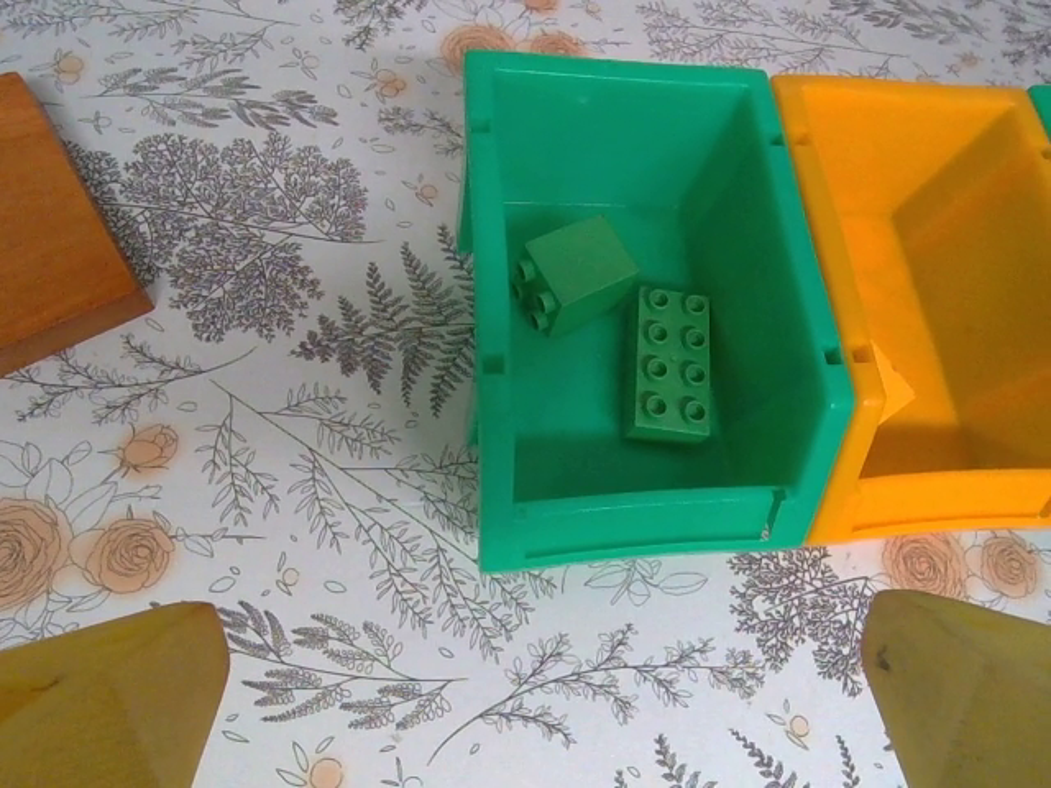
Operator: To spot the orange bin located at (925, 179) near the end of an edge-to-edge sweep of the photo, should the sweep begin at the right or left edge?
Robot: Left.
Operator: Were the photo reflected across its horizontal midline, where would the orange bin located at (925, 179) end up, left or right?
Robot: Right.
